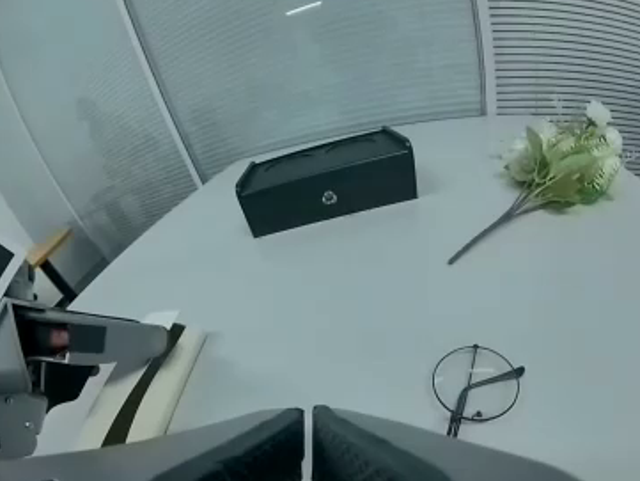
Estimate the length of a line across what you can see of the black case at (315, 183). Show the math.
Actual span ≈ 24.3 cm
Opposite edges: (240, 202), (414, 159)
Span in pixels = sqrt((414 - 240)^2 + (202 - 159)^2) = 179 px
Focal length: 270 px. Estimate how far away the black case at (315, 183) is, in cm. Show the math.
Distance from the camera = focal length * actual span / span in pixels = 270 * 24.3 / 179 = 36.7 cm
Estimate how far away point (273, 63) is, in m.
0.737
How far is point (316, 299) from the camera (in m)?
0.260
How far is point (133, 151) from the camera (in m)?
1.049
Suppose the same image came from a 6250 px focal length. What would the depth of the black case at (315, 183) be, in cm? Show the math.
Distance from the camera = focal length * actual span / span in pixels = 6250 * 24.3 / 179 = 848.5 cm
